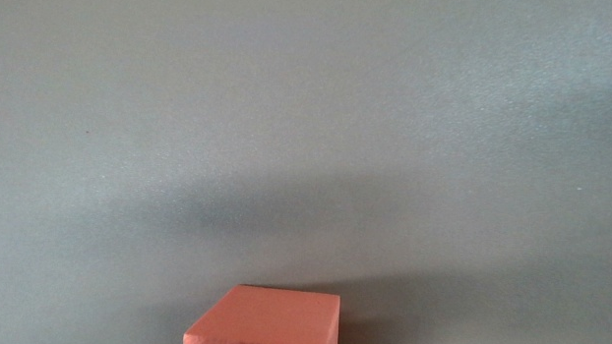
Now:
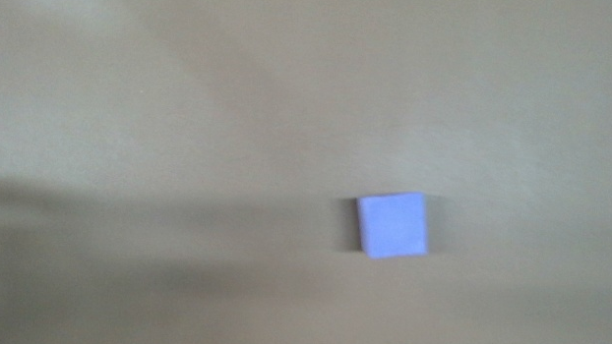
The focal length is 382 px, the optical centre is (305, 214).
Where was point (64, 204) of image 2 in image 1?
[67, 261]
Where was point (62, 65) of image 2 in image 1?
out of view
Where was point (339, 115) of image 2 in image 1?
out of view
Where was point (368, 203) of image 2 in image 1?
out of view
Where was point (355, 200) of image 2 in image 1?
out of view
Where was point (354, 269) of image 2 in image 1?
out of view
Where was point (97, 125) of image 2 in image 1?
[76, 89]
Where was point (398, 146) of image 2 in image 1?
out of view
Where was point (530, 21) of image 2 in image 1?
out of view
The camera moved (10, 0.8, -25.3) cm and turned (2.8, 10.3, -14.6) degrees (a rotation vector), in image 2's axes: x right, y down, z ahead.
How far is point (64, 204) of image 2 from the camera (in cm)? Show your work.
Match in image 1: (67, 261)
Lens distortion: small
With the camera's turn undone = (67, 261) rotated by (-2.8, -10.3, 14.6) degrees = (-50, 208)
Shift in x = -50 - 64 = -114 px
Pixels from centre = -50 - 305 = -355 px
Depth = (focal length * move right - pixels from centre * move ahead) / shift = (382 * 10 - (-355) * (-25.3)) / (-114) = (3820 - 8981.5) / (-114) = -5161.5 / (-114) = 45.3 cm
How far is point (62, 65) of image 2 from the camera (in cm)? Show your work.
Match in image 1: out of view, so can't triangulate
Estimated depth ~ 44.7 cm
